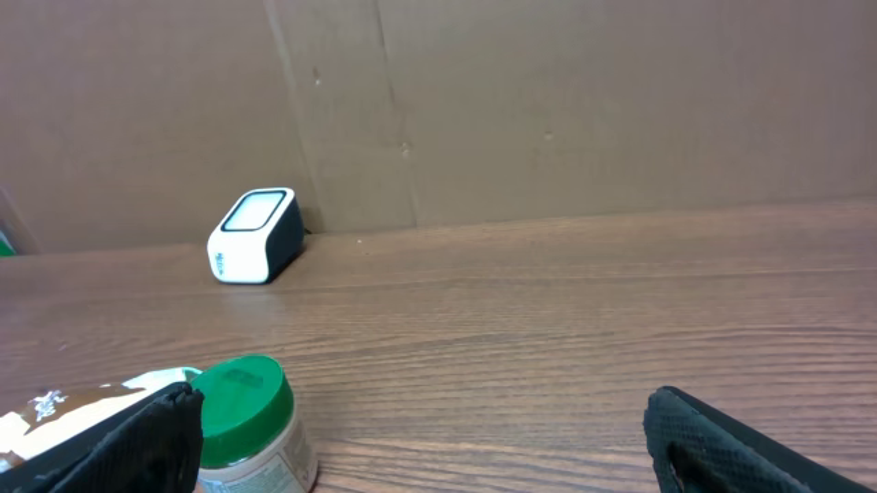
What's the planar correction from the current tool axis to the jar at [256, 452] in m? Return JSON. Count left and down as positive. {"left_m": 0.099, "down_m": 0.135}
